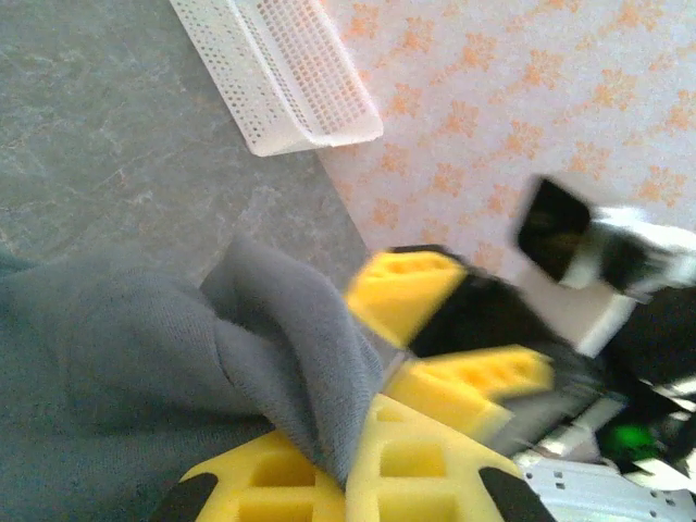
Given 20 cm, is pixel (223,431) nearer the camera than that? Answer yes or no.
yes
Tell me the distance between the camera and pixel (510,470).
The depth at pixel (510,470) is 6.3 cm.
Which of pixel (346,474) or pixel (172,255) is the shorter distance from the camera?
Between pixel (346,474) and pixel (172,255), the one closer to the camera is pixel (346,474).
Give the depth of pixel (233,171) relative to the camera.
The camera is separated from pixel (233,171) by 53.2 cm.
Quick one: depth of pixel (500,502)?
The depth of pixel (500,502) is 5.5 cm.
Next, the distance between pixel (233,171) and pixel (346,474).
The segment joining pixel (233,171) and pixel (346,474) has a length of 50.8 cm.
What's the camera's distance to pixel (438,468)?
The range from the camera to pixel (438,468) is 7.0 cm.
